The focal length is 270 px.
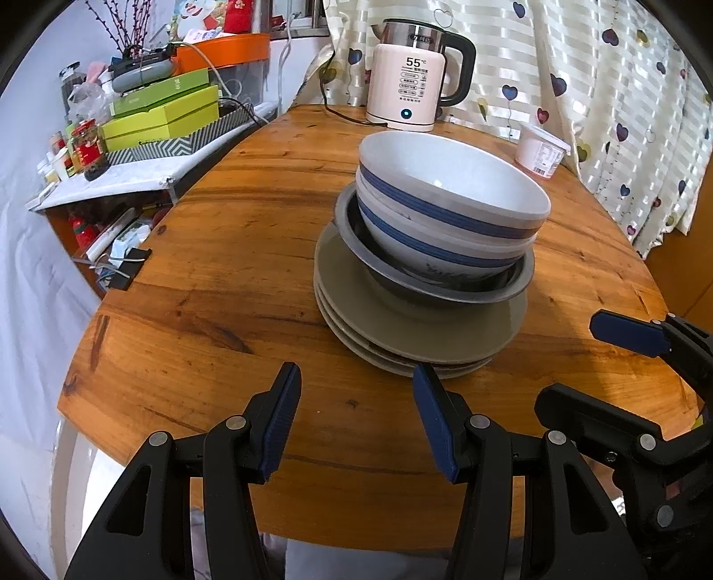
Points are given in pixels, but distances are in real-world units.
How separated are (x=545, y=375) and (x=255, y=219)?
0.284 metres

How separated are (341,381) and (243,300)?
0.301ft

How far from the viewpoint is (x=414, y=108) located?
0.418 m

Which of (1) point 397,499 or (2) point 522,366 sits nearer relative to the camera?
(1) point 397,499

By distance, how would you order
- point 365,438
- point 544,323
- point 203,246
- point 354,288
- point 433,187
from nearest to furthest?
point 433,187
point 365,438
point 354,288
point 544,323
point 203,246

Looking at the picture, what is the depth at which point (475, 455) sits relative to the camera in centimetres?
6.3

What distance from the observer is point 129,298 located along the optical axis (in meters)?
0.177

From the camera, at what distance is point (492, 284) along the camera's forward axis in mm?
136

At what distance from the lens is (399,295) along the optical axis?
153 mm

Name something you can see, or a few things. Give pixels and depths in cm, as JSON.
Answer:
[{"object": "kettle", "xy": [410, 85], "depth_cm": 37.9}, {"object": "white tub", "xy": [542, 152], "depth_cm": 37.1}, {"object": "table", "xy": [214, 286], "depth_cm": 19.2}, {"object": "metal bowl", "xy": [446, 290], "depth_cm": 11.9}]

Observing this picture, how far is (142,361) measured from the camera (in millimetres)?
147

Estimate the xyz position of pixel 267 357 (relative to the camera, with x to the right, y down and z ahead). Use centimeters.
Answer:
(-5.4, 3.6, 16.1)

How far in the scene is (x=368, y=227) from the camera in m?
0.139

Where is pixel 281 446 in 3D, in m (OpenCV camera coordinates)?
(-0.025, 0.051, 0.084)

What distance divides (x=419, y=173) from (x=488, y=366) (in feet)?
0.447

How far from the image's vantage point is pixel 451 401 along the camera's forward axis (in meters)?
0.085

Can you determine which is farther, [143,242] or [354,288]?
[143,242]

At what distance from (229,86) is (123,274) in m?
0.537
